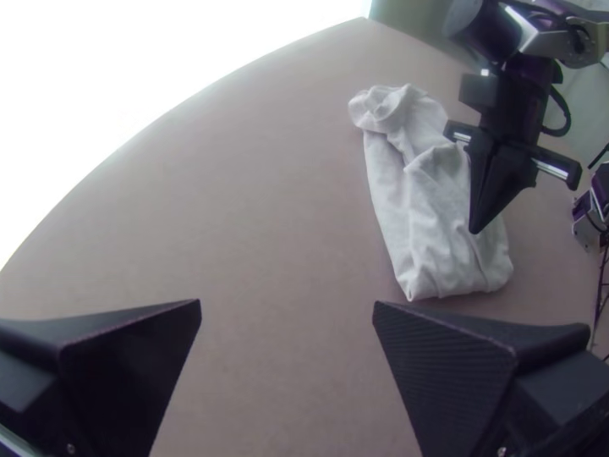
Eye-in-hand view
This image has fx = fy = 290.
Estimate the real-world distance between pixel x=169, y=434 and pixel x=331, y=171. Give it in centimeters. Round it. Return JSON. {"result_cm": 34}
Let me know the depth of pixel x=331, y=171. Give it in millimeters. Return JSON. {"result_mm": 349}
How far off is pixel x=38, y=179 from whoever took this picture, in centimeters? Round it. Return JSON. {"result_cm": 32}
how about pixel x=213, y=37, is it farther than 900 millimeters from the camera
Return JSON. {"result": false}
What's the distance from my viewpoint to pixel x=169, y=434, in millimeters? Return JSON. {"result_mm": 196}
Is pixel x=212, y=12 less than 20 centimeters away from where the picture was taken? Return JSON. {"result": false}
